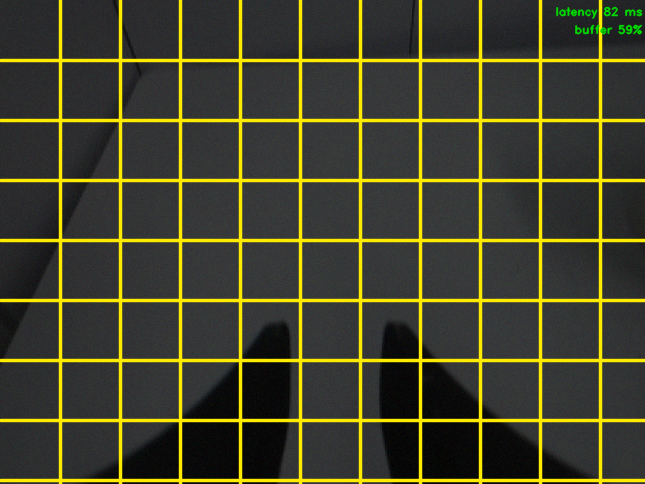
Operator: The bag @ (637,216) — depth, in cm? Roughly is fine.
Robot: 46 cm
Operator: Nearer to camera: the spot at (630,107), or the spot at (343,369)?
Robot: the spot at (343,369)
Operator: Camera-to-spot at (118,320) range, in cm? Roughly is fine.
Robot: 41 cm
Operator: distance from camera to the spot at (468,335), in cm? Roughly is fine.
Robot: 39 cm
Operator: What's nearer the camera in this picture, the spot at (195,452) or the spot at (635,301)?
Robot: the spot at (195,452)
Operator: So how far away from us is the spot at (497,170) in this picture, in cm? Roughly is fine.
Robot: 52 cm
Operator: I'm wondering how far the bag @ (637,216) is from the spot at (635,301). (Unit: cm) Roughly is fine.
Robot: 10 cm
